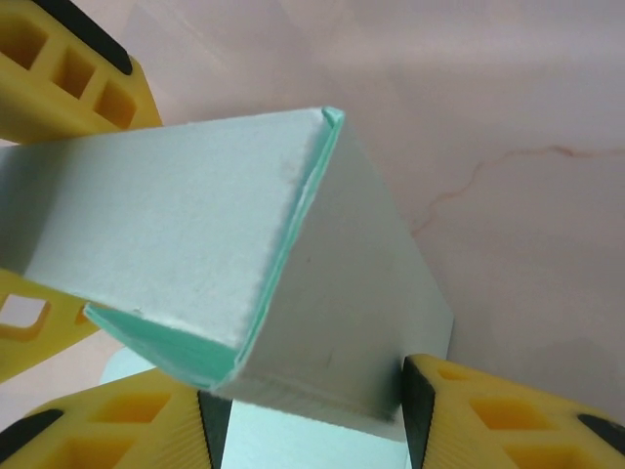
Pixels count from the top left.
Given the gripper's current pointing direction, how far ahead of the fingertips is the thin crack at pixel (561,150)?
62 mm
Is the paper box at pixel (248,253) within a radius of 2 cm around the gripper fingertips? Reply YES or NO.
NO
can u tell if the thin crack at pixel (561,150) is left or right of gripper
Right
